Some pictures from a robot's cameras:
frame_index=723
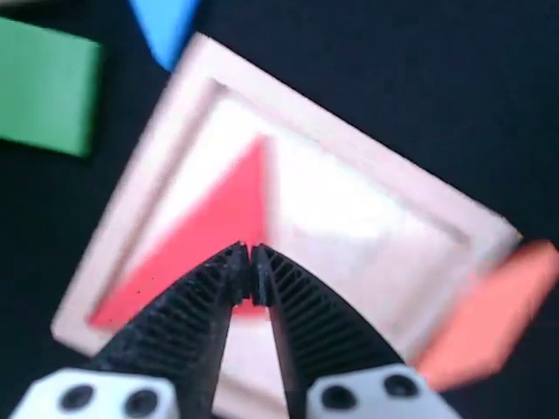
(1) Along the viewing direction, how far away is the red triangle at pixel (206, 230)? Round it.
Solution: The camera is 0.15 m from the red triangle at pixel (206, 230).
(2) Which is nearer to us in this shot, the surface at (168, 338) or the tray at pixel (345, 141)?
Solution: The surface at (168, 338).
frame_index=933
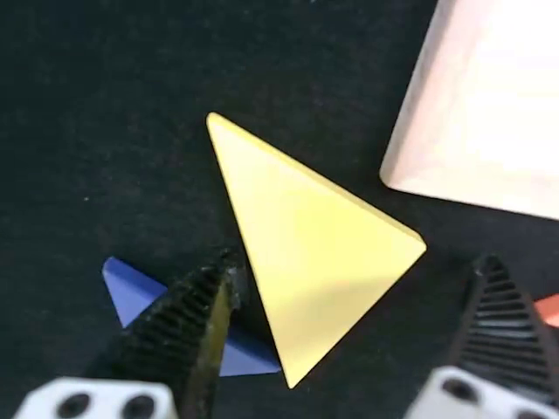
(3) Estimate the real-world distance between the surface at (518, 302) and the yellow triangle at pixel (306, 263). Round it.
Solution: Around 0.05 m.
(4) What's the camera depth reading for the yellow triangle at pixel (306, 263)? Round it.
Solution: Maybe 0.11 m.
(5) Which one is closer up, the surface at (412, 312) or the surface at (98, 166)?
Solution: The surface at (98, 166) is closer.
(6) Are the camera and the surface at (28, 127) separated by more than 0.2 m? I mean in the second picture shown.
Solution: nope
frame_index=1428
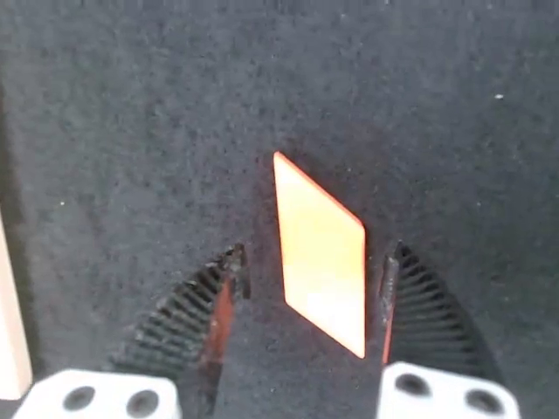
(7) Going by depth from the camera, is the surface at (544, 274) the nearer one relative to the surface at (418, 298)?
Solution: nope
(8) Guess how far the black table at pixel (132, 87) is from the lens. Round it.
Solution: Roughly 0.11 m.
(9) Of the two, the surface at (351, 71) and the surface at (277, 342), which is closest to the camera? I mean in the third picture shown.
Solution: Looks like the surface at (351, 71).
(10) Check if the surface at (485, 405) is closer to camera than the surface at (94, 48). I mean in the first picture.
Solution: nope
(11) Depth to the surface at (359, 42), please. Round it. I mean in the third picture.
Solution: Approximately 0.11 m.
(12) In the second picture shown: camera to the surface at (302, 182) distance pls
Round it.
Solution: That's 0.10 m.
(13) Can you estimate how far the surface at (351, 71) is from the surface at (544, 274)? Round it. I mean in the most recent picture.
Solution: Just about 0.09 m.
